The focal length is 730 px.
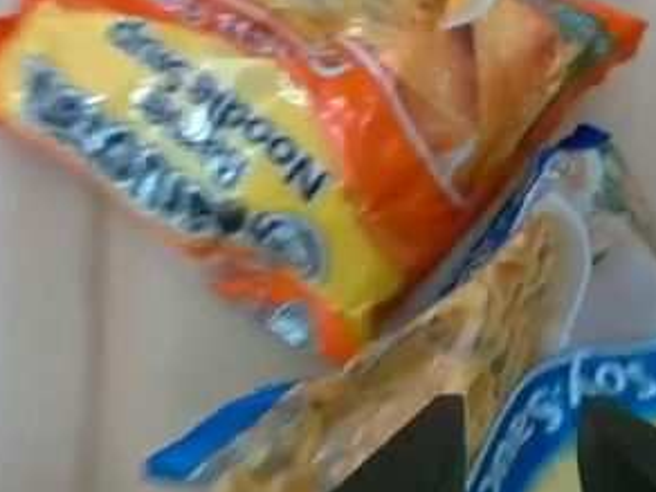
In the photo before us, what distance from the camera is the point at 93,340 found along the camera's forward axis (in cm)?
20.3

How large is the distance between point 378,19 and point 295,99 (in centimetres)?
2.7

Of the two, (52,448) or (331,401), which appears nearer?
(331,401)

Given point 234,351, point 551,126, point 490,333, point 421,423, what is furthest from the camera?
point 234,351

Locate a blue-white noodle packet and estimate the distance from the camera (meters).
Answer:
[526,486], 0.142 meters

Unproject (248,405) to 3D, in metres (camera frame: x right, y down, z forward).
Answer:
(-0.017, 0.035, 0.162)

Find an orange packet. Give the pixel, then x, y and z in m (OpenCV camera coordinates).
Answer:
(297, 102), at (-0.006, -0.031, 0.163)

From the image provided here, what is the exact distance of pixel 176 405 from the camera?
19.7 cm

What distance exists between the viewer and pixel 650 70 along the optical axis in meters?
0.196

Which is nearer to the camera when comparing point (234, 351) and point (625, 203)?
point (625, 203)

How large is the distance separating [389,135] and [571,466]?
79mm

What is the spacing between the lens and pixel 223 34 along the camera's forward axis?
0.175 meters

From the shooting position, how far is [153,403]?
0.649 feet

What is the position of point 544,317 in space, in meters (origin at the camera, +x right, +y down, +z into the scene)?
(0.044, 0.015, 0.144)

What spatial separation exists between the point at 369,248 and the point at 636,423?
0.260ft

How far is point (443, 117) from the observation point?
0.157 m

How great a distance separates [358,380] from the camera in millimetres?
149

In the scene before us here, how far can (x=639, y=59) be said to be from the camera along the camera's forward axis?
0.647ft

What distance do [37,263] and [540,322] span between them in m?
0.135
